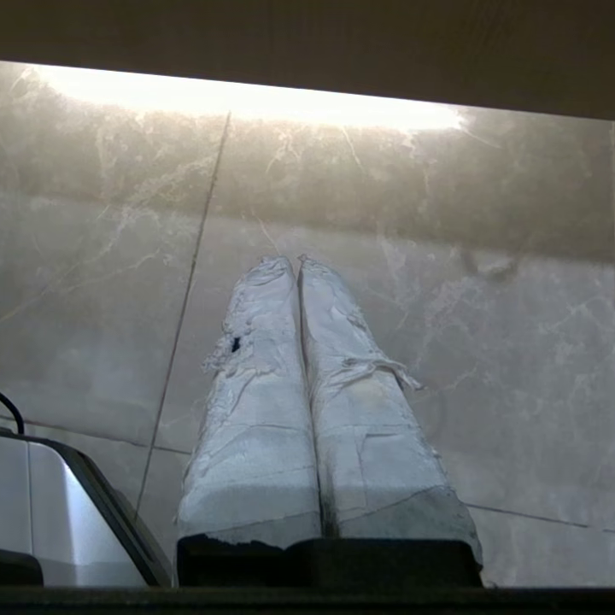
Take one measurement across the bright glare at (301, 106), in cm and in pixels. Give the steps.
True size: about 67.3 cm
Endpoints: (40, 82), (463, 121)
Apparent size = sqrt((463 - 40)^2 + (121 - 82)^2) = 425 px
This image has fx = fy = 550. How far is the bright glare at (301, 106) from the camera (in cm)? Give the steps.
Distance = focal length * true size / apparent size = 550 * 67.3 / 425 = 87.1 cm
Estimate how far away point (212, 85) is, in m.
0.871
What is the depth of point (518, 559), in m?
0.626
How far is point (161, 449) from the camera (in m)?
0.694
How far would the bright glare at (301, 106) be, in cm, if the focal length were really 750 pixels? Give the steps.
Distance = focal length * true size / apparent size = 750 * 67.3 / 425 = 118.8 cm
